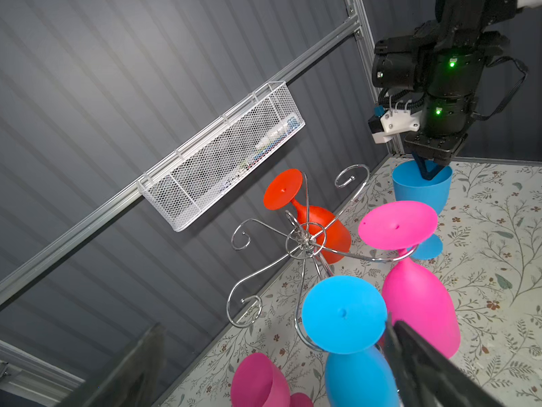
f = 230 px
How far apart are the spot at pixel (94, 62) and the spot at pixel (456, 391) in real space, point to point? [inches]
About 25.3 inches

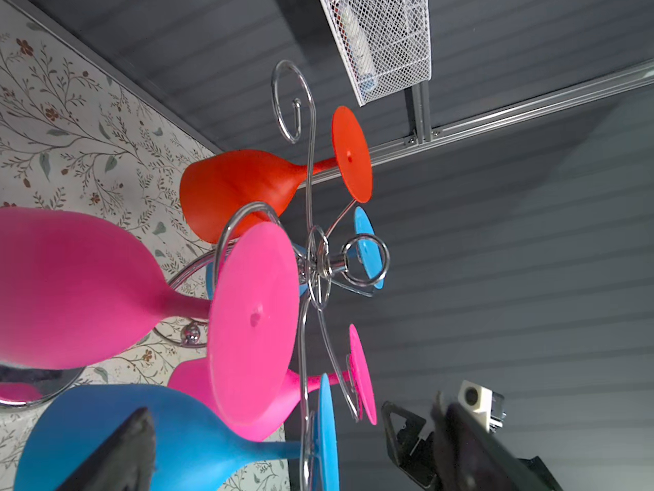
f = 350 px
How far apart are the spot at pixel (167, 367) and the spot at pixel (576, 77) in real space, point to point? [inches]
About 38.1 inches

